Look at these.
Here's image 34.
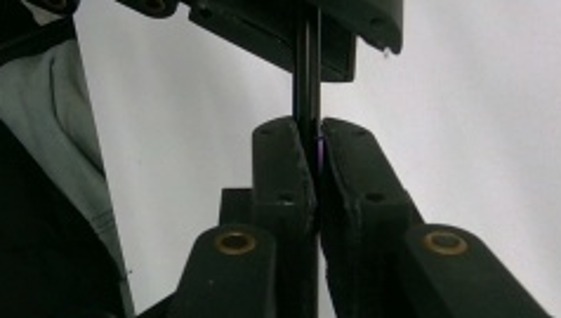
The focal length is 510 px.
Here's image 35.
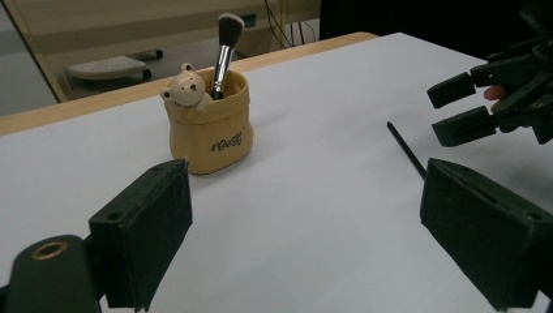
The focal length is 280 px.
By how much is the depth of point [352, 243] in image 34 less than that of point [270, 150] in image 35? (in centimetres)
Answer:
23.8 centimeters
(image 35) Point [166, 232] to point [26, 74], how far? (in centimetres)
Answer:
144.5 centimeters
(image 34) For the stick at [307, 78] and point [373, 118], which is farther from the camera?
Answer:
point [373, 118]
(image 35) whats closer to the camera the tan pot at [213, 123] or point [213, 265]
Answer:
point [213, 265]
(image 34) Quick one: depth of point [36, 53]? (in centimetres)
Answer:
43.4 centimeters
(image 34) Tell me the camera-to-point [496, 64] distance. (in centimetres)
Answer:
18.5 centimeters
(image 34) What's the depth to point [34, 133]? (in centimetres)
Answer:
33.6 centimeters
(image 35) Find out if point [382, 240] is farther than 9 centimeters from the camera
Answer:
yes
